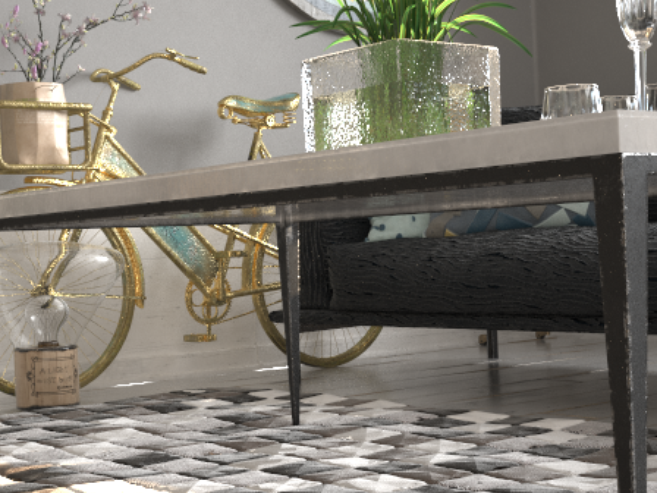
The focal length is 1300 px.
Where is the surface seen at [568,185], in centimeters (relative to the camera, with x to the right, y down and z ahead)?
(31, -8, 168)

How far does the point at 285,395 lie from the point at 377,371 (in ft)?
2.45

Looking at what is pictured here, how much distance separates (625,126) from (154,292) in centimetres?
294

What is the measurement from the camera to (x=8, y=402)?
3.55 m

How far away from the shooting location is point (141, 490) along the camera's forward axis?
204 cm

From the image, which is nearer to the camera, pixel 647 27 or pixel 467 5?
pixel 647 27

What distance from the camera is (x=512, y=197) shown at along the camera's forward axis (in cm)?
205

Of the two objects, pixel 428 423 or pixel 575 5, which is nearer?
pixel 428 423

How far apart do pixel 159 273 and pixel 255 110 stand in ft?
1.94

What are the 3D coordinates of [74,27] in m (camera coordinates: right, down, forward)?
(-0.77, -0.66, 3.89)

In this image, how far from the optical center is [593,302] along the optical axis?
9.24ft

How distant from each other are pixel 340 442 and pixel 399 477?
1.35 ft

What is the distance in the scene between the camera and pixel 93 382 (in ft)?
12.7

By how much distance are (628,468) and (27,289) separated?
2198mm

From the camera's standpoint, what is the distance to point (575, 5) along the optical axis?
198 inches

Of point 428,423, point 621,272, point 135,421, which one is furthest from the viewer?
point 135,421

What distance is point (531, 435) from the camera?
8.15 ft

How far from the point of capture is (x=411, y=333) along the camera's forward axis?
4707 mm

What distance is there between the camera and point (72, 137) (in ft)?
12.7

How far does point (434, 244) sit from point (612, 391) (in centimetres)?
212

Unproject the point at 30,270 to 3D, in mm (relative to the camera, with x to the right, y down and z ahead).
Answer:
(-729, 59, 3137)

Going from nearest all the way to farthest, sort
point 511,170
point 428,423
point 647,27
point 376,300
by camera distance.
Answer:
1. point 511,170
2. point 647,27
3. point 428,423
4. point 376,300

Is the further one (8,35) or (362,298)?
(8,35)
